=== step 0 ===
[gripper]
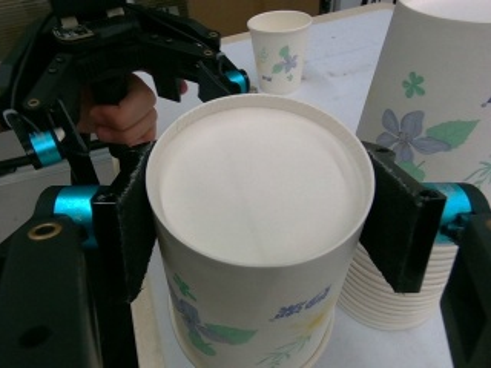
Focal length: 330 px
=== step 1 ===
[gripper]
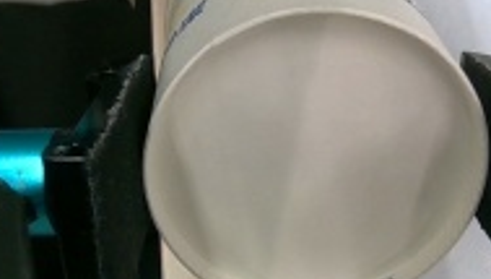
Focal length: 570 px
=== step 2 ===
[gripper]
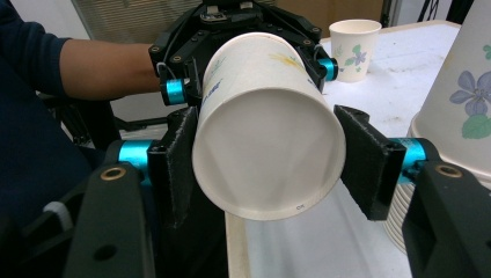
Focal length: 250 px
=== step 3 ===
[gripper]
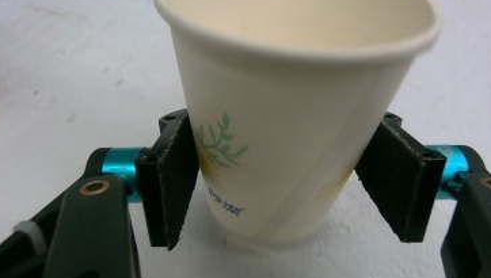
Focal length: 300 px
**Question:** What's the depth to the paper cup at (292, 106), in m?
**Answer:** 0.059 m

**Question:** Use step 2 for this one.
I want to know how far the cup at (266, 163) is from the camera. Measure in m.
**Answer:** 0.085 m

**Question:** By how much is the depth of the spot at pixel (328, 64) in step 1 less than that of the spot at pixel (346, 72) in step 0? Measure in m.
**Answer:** 0.378 m

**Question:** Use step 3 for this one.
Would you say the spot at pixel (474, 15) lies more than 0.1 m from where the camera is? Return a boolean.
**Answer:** True

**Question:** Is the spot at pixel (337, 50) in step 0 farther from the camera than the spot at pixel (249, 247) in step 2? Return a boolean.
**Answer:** True

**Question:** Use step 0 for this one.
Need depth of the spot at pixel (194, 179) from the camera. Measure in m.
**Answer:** 0.085 m

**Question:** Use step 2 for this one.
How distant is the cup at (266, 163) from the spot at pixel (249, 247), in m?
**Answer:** 0.149 m

